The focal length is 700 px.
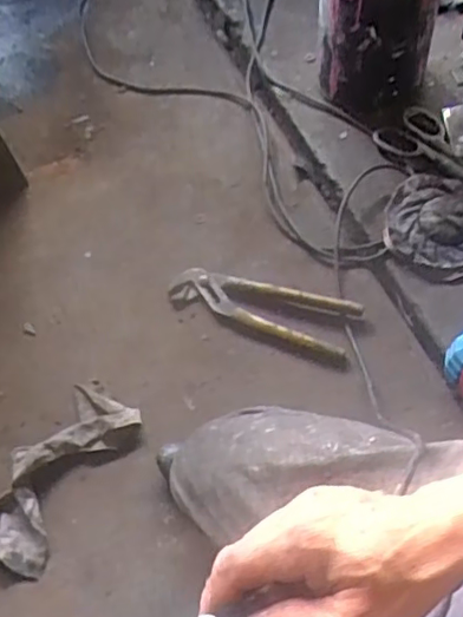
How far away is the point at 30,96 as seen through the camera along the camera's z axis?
44.44 inches

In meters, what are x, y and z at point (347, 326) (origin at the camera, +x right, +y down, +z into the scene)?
(0.142, 0.022, 0.851)

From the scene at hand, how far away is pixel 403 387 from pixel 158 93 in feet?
1.972

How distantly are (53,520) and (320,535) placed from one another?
520mm

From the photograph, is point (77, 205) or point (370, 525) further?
point (77, 205)

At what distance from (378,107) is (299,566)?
840 millimetres

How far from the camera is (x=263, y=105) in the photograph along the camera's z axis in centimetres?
106.1

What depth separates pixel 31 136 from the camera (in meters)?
1.076

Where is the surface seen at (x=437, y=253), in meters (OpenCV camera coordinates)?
(0.260, -0.069, 0.881)

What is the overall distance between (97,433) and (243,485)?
0.841ft

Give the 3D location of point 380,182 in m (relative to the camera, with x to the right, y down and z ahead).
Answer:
(0.199, -0.166, 0.944)

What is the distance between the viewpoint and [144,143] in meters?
1.072

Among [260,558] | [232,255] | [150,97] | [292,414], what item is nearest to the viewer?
[260,558]

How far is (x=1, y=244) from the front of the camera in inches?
37.88

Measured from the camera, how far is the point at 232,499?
2.015ft

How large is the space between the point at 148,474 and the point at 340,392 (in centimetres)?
24.6

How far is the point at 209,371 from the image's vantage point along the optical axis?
0.840m

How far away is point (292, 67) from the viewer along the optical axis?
1.097m

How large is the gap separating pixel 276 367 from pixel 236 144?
36.6cm

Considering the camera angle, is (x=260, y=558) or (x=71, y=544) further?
(x=71, y=544)

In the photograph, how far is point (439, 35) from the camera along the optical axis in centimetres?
110.1

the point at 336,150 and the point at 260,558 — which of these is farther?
the point at 336,150

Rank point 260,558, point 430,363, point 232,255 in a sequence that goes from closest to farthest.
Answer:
point 260,558 < point 430,363 < point 232,255
